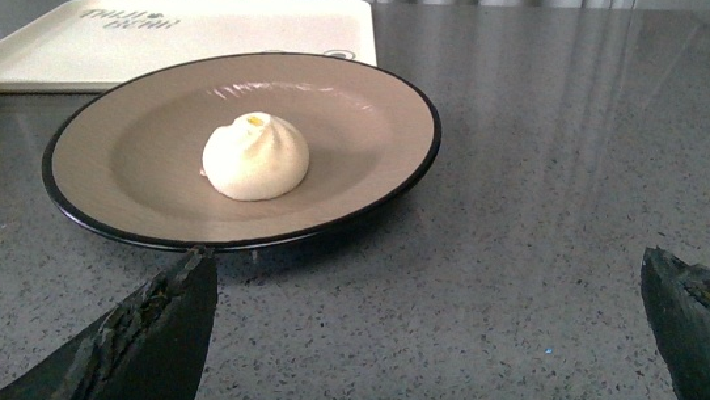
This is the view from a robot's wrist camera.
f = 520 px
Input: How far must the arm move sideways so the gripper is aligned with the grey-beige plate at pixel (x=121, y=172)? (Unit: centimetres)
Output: left 15 cm
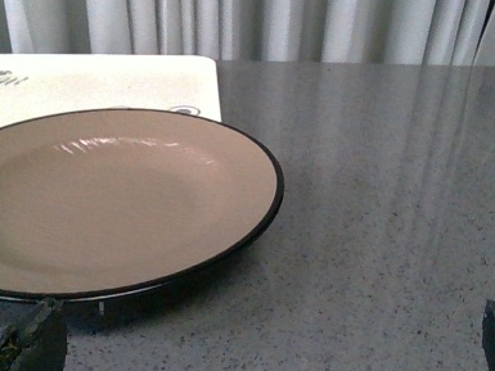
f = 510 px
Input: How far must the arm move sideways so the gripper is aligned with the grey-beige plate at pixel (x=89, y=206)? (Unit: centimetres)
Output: left 10 cm
